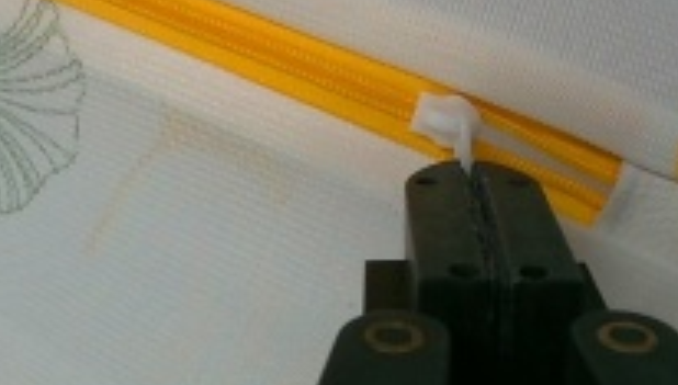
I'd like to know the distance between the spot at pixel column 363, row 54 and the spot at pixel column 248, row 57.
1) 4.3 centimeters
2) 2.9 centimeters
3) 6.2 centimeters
2
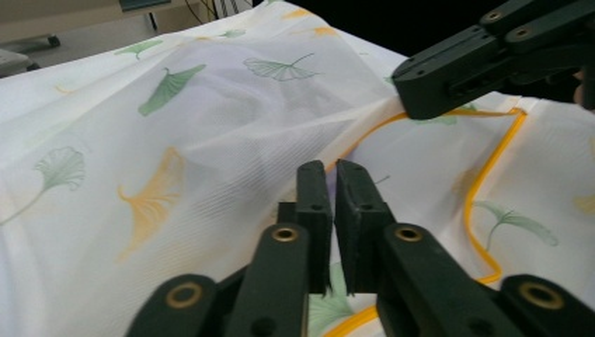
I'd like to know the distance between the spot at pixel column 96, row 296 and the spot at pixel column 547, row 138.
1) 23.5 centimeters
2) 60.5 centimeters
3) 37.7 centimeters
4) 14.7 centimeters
3
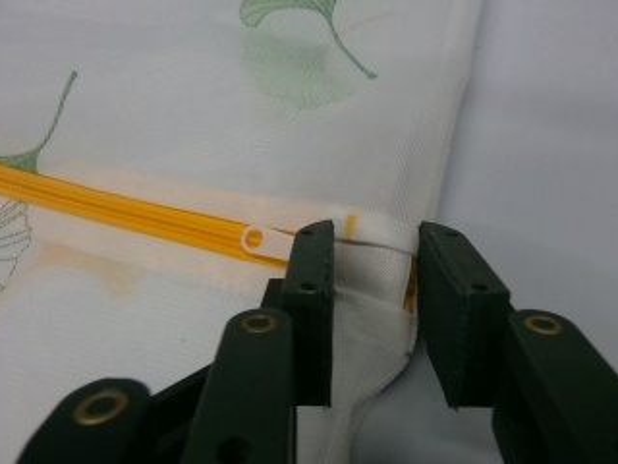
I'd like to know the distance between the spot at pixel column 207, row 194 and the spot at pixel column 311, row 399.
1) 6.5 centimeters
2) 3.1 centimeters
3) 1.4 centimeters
1
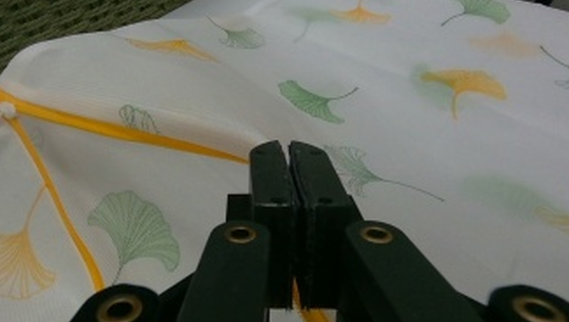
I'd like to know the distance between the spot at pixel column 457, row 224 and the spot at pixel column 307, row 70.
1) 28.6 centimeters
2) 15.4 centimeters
2
